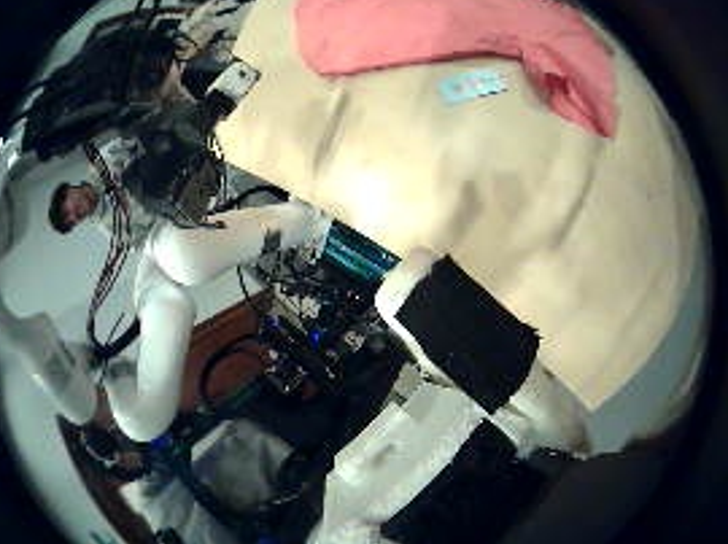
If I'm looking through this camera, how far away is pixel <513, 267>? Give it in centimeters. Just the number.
26.9

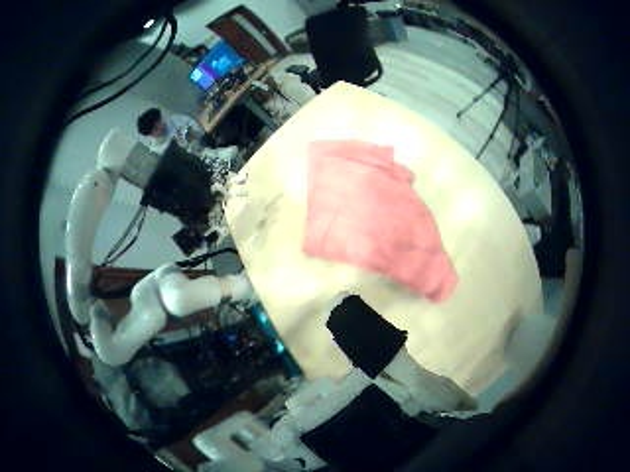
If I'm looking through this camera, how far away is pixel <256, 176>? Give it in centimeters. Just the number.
54.0

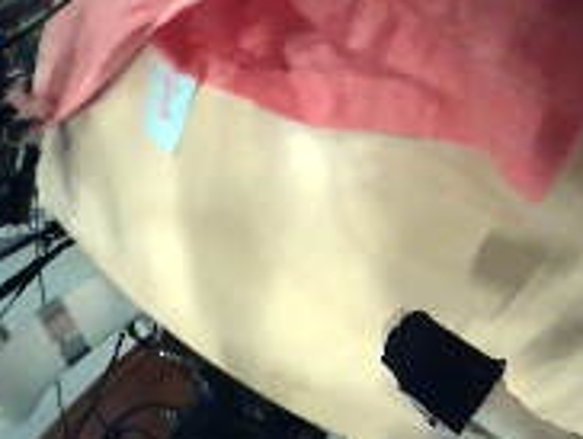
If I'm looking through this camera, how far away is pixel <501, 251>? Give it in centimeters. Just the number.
7.6

